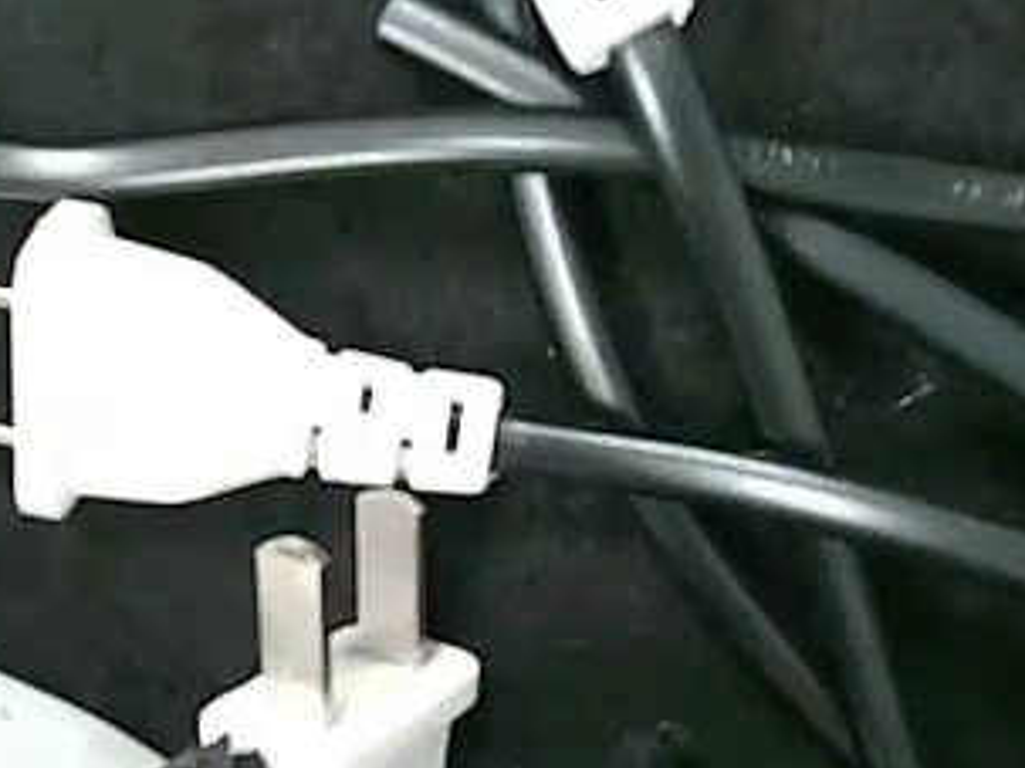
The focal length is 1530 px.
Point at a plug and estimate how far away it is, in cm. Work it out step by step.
Location: (353, 712)
Edges: (206, 707), (443, 762)
Size in pixels = sqrt((443 - 206)**2 + (762 - 707)**2) = 243 px
Real size ~ 2.1 cm
Depth = focal length * real size / size in pixels = 1530 * 2.1 / 243 = 13.2 cm
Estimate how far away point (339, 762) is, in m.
0.12
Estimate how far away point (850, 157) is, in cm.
11.6
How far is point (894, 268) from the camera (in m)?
0.12
